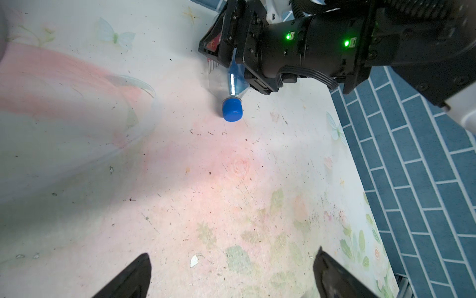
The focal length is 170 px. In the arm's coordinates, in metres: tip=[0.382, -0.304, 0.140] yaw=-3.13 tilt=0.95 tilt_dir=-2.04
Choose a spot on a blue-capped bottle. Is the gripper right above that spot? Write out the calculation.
Blue-capped bottle: at (232, 91)
Spot straight below the gripper: (170, 243)
Offset right in the picture ≈ 0.065 m
Offset up in the picture ≈ 0.208 m
Picture right, in the arm's axes = (cos(yaw), sin(yaw)) = (cos(-3.13), sin(-3.13)) = (-1.000, -0.012)
Picture up, in the arm's axes = (-sin(yaw), cos(yaw)) = (0.012, -1.000)
Move = offset right · picture right + offset up · picture up = 0.065 · (-1.000, -0.012) + 0.208 · (0.012, -1.000) = (-0.063, -0.209) m
Target = tip + move = (0.382, -0.304) + (-0.063, -0.209) = (0.319, -0.513) m
Distance to move = √((-0.063)² + (-0.209)²) = 0.218 m
Lined up (within 0.02 m)? 0.218 ≥ 0.02, so no
